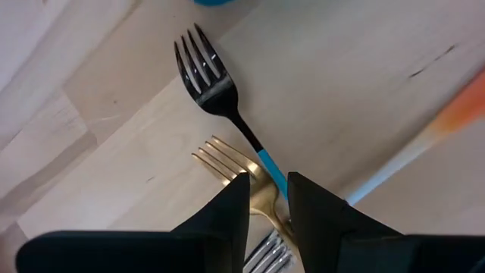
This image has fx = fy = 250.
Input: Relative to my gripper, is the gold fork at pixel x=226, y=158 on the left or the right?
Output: left
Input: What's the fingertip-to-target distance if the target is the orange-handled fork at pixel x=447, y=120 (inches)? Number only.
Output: 3.4
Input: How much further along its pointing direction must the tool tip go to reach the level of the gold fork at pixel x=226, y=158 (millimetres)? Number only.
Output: 30
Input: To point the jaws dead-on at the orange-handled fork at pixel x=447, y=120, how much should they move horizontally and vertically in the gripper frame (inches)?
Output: 3.3 right, 1.0 up
